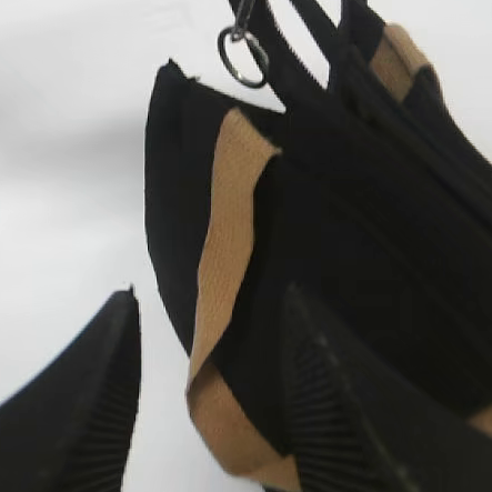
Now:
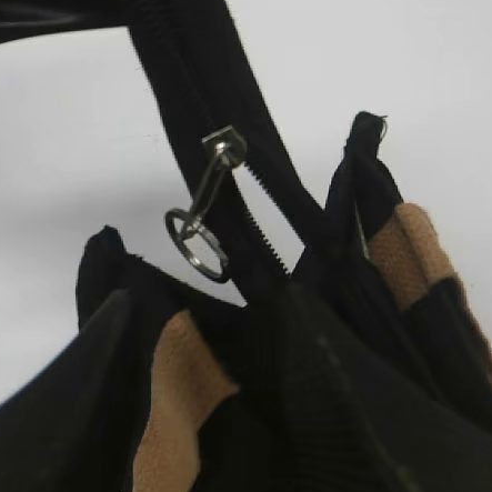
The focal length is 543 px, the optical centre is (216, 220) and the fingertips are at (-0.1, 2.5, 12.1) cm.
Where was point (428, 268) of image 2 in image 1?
[409, 64]
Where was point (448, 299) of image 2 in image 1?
[428, 84]
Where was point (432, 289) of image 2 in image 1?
[415, 78]
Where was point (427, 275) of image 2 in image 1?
[409, 69]
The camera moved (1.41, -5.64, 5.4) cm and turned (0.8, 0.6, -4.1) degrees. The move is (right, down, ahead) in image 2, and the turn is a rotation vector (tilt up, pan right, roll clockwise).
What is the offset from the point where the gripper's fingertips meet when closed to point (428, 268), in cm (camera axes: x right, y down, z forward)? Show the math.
In image 1: (409, 64)
Lens distortion: small
With the camera's turn undone = (409, 64) rotated by (-0.8, -0.6, 4.1) degrees = (412, 87)
Parallax in y = 87 - 268 = -181 px
Pixels from centre = 87 - 220 = -133 px
Depth = (focal length × move down - pixels from centre × move ahead) / parallax = (543 × (-5.64) - (-133) × 5.4) / (-181) = (-3062.52 - (-718.2)) / (-181) = -2344.32 / (-181) = 13.0 cm
Right of the camera = (x - centre x) × depth / focal length = (428 - 216) × 13.0 / 543 = 5.1 cm
Down from the camera = (y - centre y) × depth / focal length = (268 - 220) × 13.0 / 543 = 1.1 cm
From the fingertips = (right, down, depth) - fingertips = (5.1, 1.1, 13.0) - (-0.1, 2.5, 12.1) = (5.2, -1.4, 0.9) cm
Between the fingers? no
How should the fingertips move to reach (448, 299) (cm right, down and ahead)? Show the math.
In image 1: (428, 84)
Lens distortion: small
With the camera's turn undone = (428, 84) rotated by (-0.8, -0.6, 4.1) degrees = (430, 108)
Parallax in y = 108 - 299 = -191 px
Pixels from centre = 108 - 220 = -112 px
Depth = (focal length × move down - pixels from centre × move ahead) / parallax = (543 × (-5.64) - (-112) × 5.4) / (-191) = (-3062.52 - (-604.8)) / (-191) = -2457.72 / (-191) = 12.9 cm
Right of the camera = (x - centre x) × depth / focal length = (448 - 216) × 12.9 / 543 = 5.5 cm
Down from the camera = (y - centre y) × depth / focal length = (299 - 220) × 12.9 / 543 = 1.9 cm
From the fingertips = (right, down, depth) - fingertips = (5.5, 1.9, 12.9) - (-0.1, 2.5, 12.1) = (5.6, -0.6, 0.8) cm
Between the fingers? no
